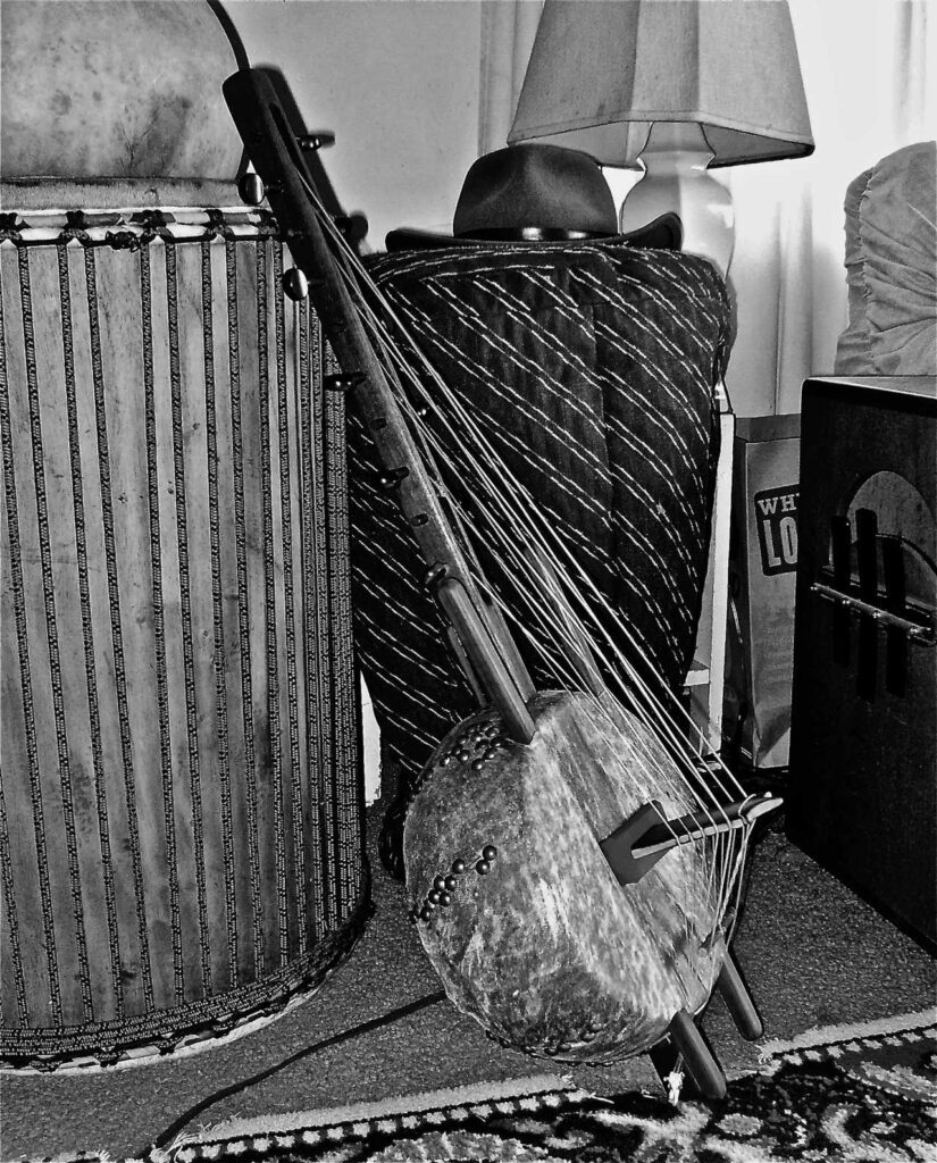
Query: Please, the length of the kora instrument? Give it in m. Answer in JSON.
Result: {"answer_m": 1.1}
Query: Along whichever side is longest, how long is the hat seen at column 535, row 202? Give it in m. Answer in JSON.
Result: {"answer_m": 0.3}
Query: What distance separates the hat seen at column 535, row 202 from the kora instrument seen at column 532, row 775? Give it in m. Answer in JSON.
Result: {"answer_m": 0.8}
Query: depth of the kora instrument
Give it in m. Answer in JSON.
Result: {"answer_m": 1.7}
